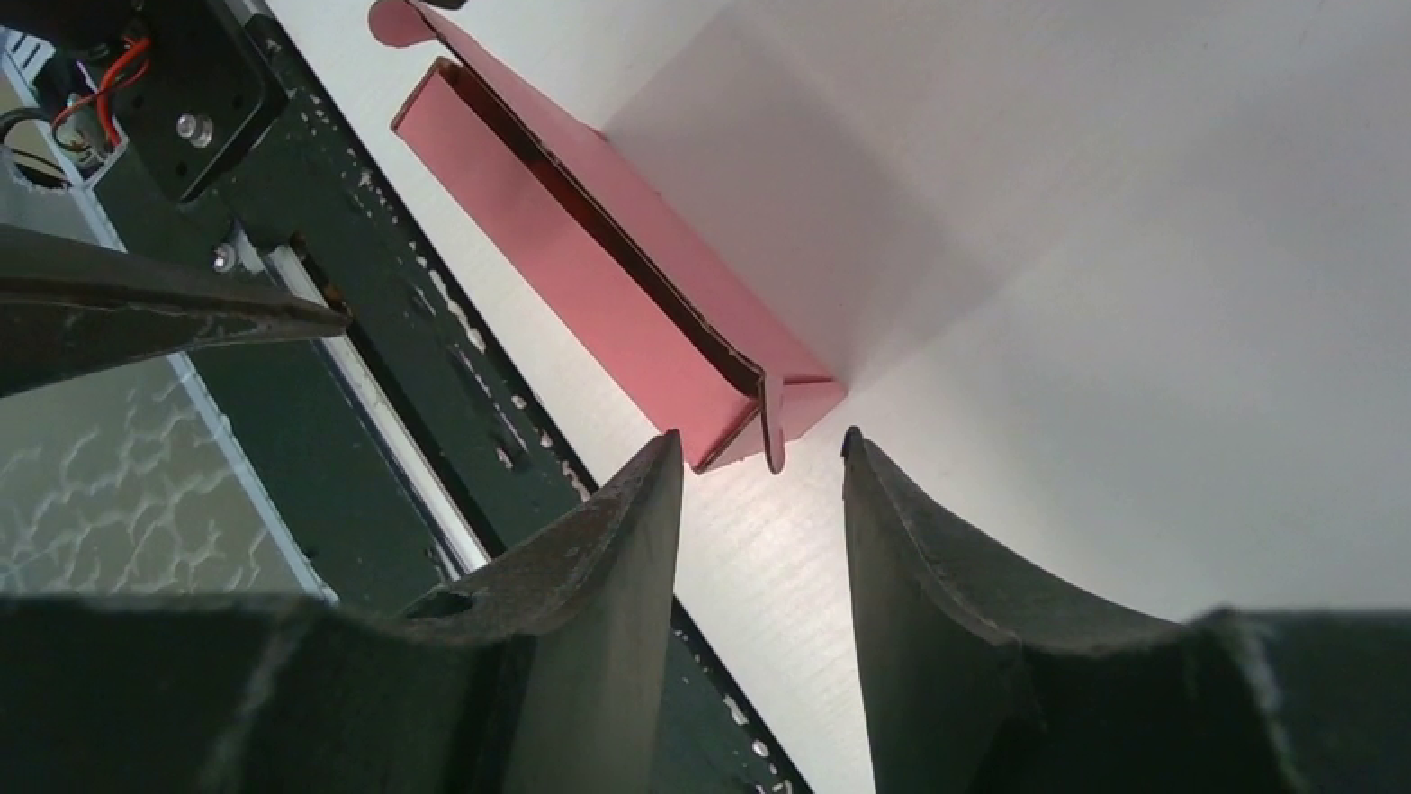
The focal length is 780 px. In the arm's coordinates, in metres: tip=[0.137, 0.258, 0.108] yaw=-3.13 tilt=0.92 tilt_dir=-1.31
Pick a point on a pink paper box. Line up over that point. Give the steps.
Pink paper box: at (675, 326)
Spot straight below the gripper: (866, 411)
Gap right in the image: about -0.028 m
Gap up in the image: about 0.024 m
Image right, in the arm's axes = (cos(yaw), sin(yaw)) = (cos(-3.13), sin(-3.13)) = (-1.000, -0.012)
Image up, in the arm's axes = (-sin(yaw), cos(yaw)) = (0.012, -1.000)
Move = gap right * image right + gap up * image up = -0.028 * (-1.000, -0.012) + 0.024 * (0.012, -1.000) = (0.028, -0.024) m
New position = tip + move = (0.137, 0.258) + (0.028, -0.024) = (0.165, 0.234) m
Length of the move = sqrt(0.028^2 + (-0.024)^2) = 0.037 m
Lined up already (within 0.02 m)? 0.037 >= 0.02, so no
